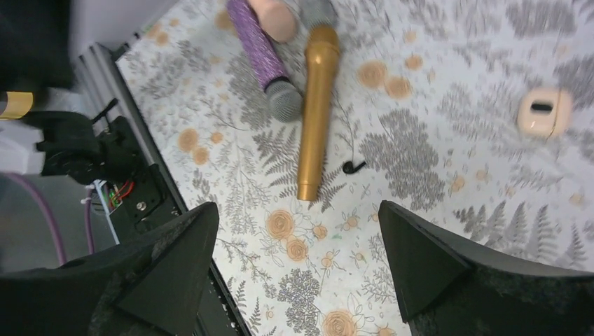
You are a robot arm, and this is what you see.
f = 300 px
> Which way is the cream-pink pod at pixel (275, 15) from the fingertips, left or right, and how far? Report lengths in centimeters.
left 3.4
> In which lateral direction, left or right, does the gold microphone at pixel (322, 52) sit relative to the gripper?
right
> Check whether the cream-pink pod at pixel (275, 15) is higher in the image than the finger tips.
yes
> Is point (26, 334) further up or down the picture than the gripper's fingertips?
down
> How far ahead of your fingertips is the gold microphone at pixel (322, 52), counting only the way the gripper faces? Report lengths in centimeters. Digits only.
29.4
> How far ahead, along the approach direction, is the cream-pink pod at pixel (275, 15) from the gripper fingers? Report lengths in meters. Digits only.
0.363
